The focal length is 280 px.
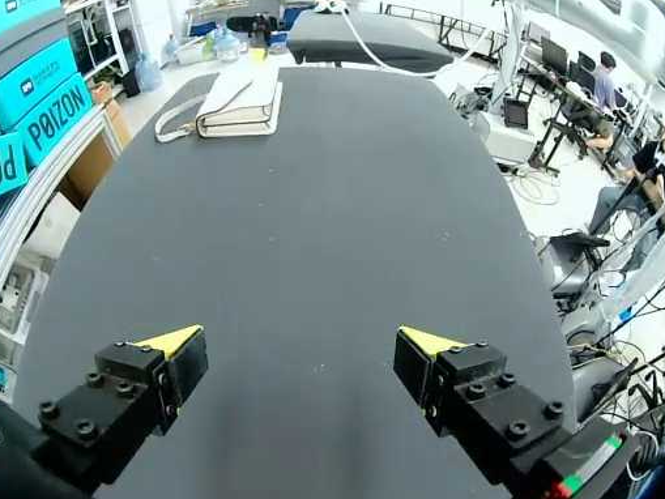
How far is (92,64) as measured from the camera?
5.626 ft

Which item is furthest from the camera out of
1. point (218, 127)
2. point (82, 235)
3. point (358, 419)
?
point (218, 127)

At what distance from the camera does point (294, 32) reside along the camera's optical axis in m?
0.970

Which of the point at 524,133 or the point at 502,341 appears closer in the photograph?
the point at 502,341

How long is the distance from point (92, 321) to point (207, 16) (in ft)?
16.602

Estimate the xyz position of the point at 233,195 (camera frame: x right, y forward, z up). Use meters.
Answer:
(-0.131, 0.346, 0.072)

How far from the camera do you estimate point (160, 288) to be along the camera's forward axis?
261 millimetres

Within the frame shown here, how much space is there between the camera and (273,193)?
351mm

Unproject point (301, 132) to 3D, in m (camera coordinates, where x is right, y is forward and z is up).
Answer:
(-0.050, 0.440, 0.199)

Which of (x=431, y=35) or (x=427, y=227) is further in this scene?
(x=431, y=35)

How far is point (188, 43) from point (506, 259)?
453.5 centimetres

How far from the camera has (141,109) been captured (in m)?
2.181

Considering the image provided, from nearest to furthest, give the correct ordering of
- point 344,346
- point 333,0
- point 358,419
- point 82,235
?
point 358,419
point 344,346
point 82,235
point 333,0

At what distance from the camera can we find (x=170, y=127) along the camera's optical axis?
456 millimetres

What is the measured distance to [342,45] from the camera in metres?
0.870

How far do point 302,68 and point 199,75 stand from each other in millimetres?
3059

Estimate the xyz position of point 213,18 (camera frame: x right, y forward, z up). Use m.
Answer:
(-1.812, 3.019, 3.778)

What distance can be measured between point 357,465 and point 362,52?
1.198 metres

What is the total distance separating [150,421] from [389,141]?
1.547 ft

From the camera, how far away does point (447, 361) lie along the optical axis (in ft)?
0.250

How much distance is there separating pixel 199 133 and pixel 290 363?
0.410m

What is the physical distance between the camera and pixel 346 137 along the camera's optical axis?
1.430ft
